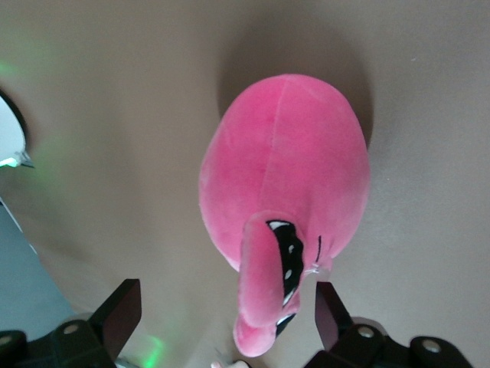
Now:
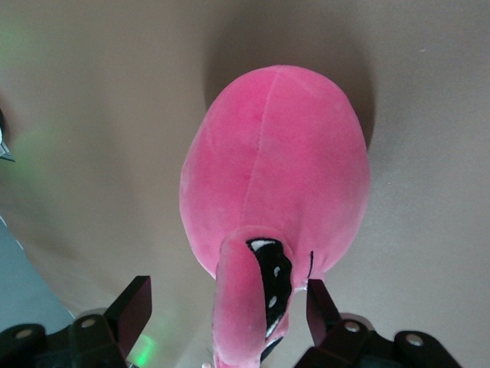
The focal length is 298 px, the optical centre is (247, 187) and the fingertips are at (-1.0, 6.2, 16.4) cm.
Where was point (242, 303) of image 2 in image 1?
[265, 271]
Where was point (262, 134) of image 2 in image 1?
[275, 133]
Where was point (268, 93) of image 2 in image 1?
[279, 98]
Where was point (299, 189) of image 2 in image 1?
[308, 181]
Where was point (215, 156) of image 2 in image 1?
[233, 154]
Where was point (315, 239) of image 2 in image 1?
[322, 225]
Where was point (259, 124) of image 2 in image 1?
[272, 125]
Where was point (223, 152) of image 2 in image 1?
[240, 149]
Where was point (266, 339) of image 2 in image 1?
[283, 307]
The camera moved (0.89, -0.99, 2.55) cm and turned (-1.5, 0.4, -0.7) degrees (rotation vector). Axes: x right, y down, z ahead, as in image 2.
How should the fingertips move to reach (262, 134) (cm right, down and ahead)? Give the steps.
Match in image 1: (275, 133)
Lens distortion: small
With the camera's turn undone = (275, 133) rotated by (1.5, -0.4, 0.7) degrees = (274, 125)
Parallax in x = 274 - 262 = 12 px
Pixels from centre = 274 - 247 = 27 px
Depth = (focal length * move right - pixels from centre * move ahead) / parallax = (298 * 0.89 - 27 * 2.55) / 12 = (265.22 - 68.85) / 12 = 196.37 / 12 = 16.4 cm
Right of the camera = (x - centre x) * depth / focal length = (262 - 247) * 16.4 / 298 = 0.8 cm
Down from the camera = (y - centre y) * depth / focal length = (134 - 187) * 16.4 / 298 = -2.9 cm
Offset = (right, down, depth) - fingertips = (0.8, -2.9, 16.4) - (-1.0, 6.2, 16.4) = (1.8, -9.1, 0.0) cm
Would closing now pinch that exact spot? no
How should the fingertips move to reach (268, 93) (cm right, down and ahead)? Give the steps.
Match in image 1: (279, 98)
Lens distortion: small
With the camera's turn undone = (279, 98) rotated by (1.5, -0.4, 0.7) degrees = (278, 90)
Parallax in x = 278 - 268 = 10 px
Pixels from centre = 278 - 247 = 31 px
Depth = (focal length * move right - pixels from centre * move ahead) / parallax = (298 * 0.89 - 31 * 2.55) / 10 = (265.22 - 79.05) / 10 = 186.17 / 10 = 18.6 cm
Right of the camera = (x - centre x) * depth / focal length = (268 - 247) * 18.6 / 298 = 1.3 cm
Down from the camera = (y - centre y) * depth / focal length = (93 - 187) * 18.6 / 298 = -5.9 cm
Offset = (right, down, depth) - fingertips = (1.3, -5.9, 18.6) - (-1.0, 6.2, 16.4) = (2.3, -12.1, 2.2) cm
Would closing now pinch that exact spot? no
